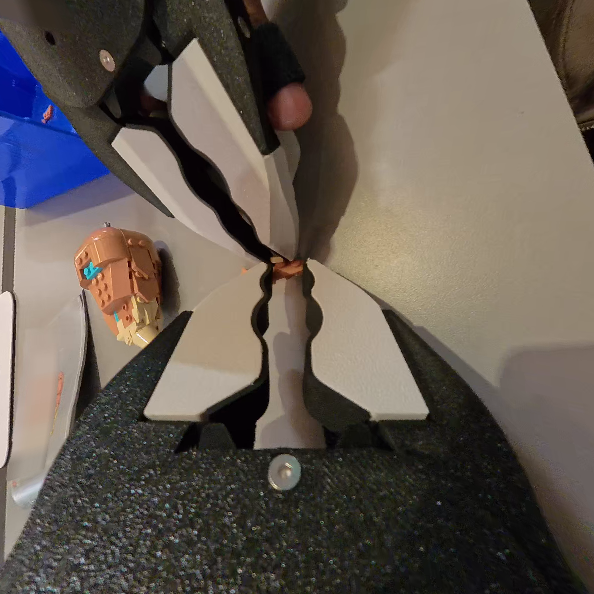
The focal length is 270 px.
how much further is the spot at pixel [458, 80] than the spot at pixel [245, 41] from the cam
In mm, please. 39 millimetres
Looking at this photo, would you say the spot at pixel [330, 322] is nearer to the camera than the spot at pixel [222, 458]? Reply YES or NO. NO
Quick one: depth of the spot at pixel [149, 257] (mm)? 194 millimetres
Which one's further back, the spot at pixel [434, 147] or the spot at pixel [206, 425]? the spot at pixel [434, 147]
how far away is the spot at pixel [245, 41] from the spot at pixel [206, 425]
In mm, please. 112 millimetres
